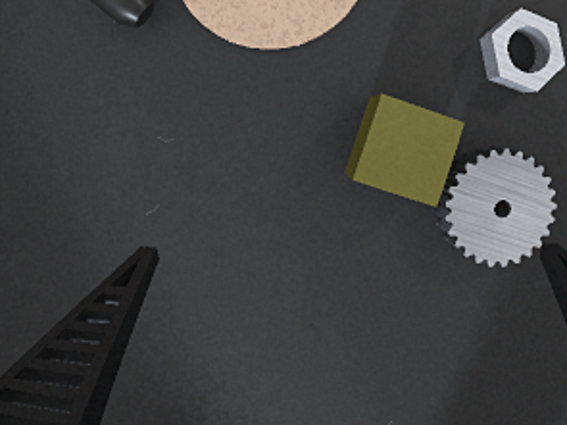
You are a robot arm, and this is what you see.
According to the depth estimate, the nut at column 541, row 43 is 9.3 inches from the camera.
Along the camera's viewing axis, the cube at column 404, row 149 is 8.6 inches out.
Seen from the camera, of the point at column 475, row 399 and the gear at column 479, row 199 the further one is the point at column 475, row 399.
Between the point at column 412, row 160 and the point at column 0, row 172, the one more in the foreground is the point at column 412, row 160.
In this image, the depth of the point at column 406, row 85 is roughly 9.8 inches.
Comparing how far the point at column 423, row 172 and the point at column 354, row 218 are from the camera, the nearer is the point at column 423, row 172.
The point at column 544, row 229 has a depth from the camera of 9.4 inches.
